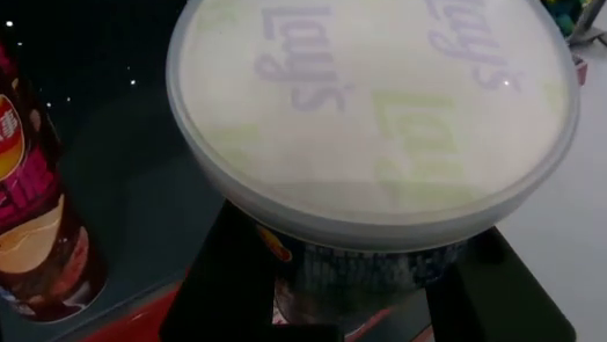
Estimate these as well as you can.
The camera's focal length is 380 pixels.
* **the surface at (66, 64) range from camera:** 17 inches.
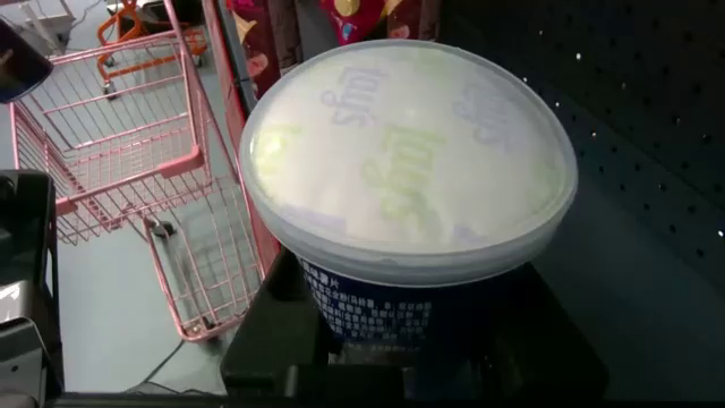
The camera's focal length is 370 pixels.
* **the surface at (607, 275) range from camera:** 11 inches.
